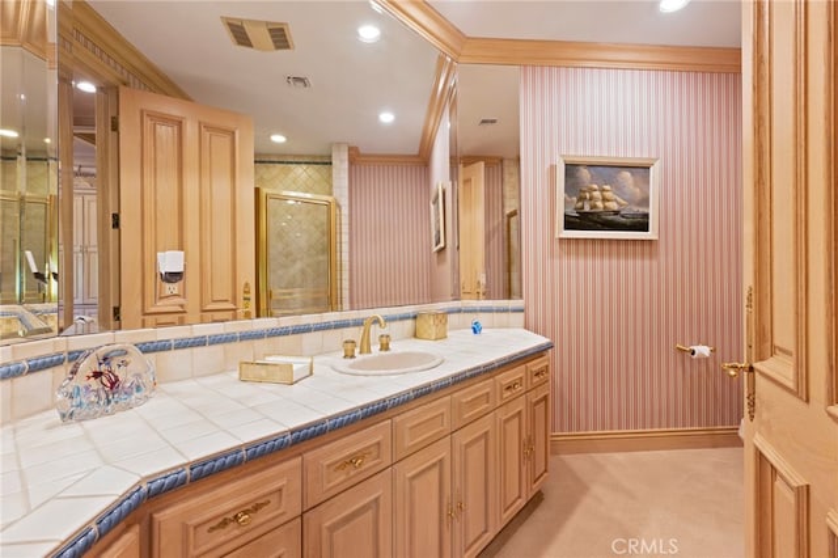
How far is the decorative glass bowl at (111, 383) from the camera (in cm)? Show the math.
Opposite edges: (55, 399), (154, 370)
Real size ≈ 28.6 cm
Size in pixels = sqrt((154 - 55)^2 + (399 - 370)^2) = 103 px
Focal length ≈ 360 px
Distance = focal length * real size / size in pixels = 360 * 28.6 / 103 = 100.0 cm
